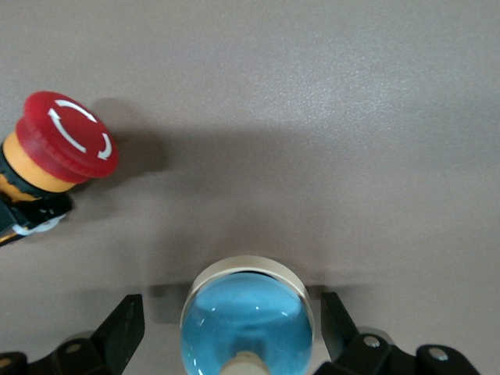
1. Work out where to send the fingers, relative to themselves, to reach the red push button located at x=63, y=137. Report lengths in millimetres. Return JSON. Count right and up and forward as positive.
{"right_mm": -58, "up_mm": 84, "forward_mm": -44}
